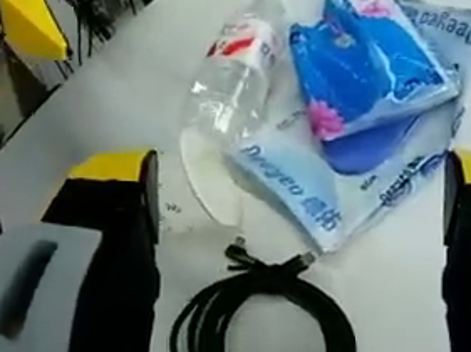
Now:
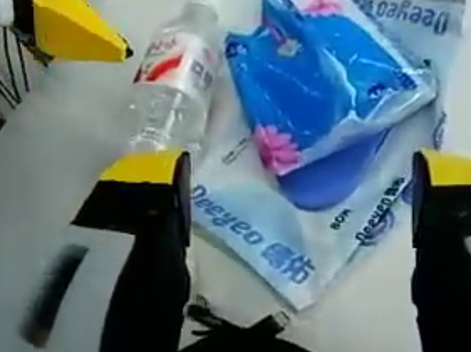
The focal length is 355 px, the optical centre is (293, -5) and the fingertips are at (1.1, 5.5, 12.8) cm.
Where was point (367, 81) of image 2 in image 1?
[405, 75]
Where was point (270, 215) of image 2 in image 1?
[311, 174]
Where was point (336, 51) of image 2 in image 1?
[383, 47]
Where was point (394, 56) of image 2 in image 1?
[429, 57]
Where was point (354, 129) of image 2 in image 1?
[390, 110]
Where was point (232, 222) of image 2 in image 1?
[280, 176]
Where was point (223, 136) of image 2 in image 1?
[280, 108]
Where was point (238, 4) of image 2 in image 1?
[305, 0]
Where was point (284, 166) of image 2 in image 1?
[329, 134]
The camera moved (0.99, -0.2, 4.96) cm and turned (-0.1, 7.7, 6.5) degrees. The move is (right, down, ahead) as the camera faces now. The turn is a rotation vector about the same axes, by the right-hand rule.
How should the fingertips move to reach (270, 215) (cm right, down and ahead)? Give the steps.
In image 1: (311, 174)
Lens distortion: too large to triangulate
Depth by eye ≈ 17.0 cm
Right of the camera ≈ -1.3 cm
Down from the camera ≈ 12.3 cm
Offset = (right, down, depth) − fingertips = (-1.3, 12.3, 17.0) − (1.1, 5.5, 12.8) = (-2.4, 6.8, 4.2) cm
Between the fingers? no
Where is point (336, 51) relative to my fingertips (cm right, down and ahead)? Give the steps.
In image 1: (383, 47)
Lens distortion: too large to triangulate
Depth by eye ≈ 21.1 cm
Right of the camera = (x − centre x) × depth ÷ focal length = (336 − 293) × 21.1 ÷ 355 = 2.6 cm
Down from the camera = (y − centre y) × depth ÷ focal length = (51 − (-5)) × 21.1 ÷ 355 = 3.3 cm
Offset = (right, down, depth) − fingertips = (2.6, 3.3, 21.1) − (1.1, 5.5, 12.8) = (1.5, -2.2, 8.3) cm
Between the fingers? no
